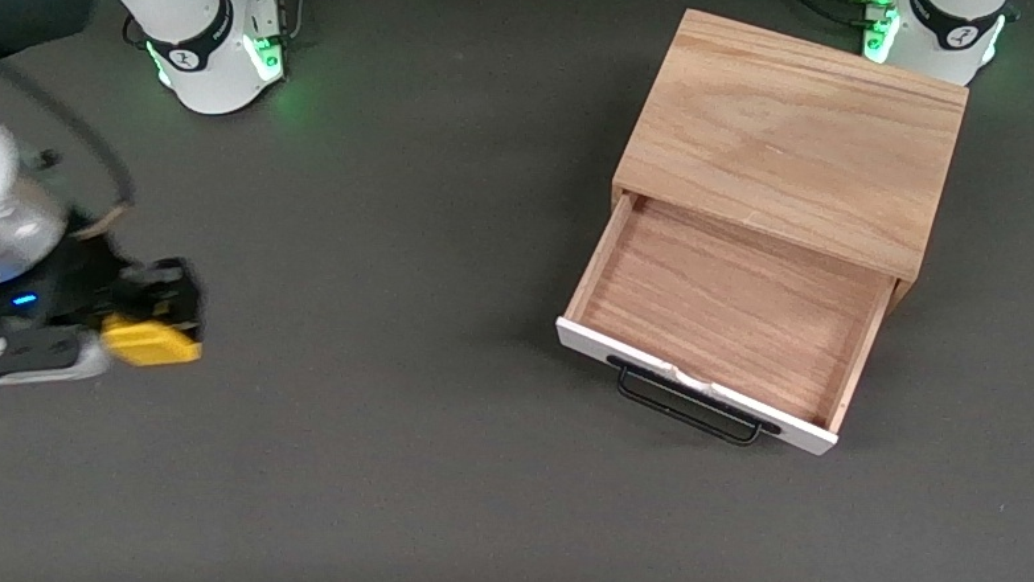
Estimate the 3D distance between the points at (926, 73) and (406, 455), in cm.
87.4
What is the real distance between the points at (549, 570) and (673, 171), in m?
0.483
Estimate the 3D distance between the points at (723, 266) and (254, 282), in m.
0.626
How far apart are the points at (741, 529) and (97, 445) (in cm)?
81.1
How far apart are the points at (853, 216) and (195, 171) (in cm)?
89.7
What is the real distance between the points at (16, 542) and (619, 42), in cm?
104.2
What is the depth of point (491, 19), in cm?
129.3
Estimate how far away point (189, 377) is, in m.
1.125
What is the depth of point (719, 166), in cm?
95.8
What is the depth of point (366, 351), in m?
1.130
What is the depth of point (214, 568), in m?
1.029
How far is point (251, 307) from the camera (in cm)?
115.6
